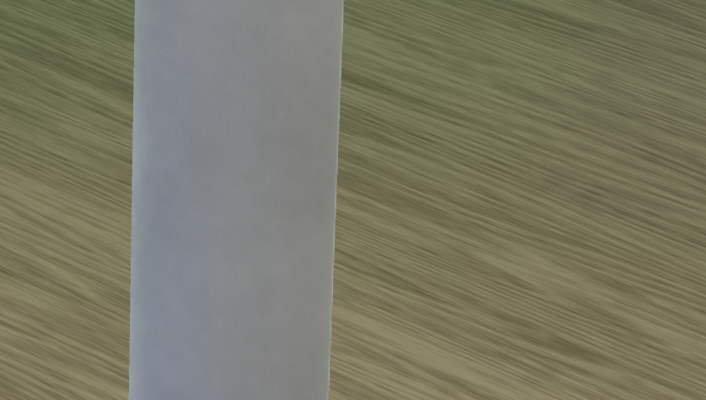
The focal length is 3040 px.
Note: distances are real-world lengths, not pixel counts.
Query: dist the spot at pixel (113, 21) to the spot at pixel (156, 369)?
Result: about 290.7 cm
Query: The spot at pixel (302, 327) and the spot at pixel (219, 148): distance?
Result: about 8.3 cm
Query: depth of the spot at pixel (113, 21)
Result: about 405.9 cm
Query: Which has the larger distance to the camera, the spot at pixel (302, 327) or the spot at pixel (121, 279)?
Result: the spot at pixel (121, 279)
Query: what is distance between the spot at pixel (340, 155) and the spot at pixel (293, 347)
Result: about 254.1 cm
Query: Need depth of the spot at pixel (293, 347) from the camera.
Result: about 117.2 cm
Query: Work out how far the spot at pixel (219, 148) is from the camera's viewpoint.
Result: about 113.6 cm
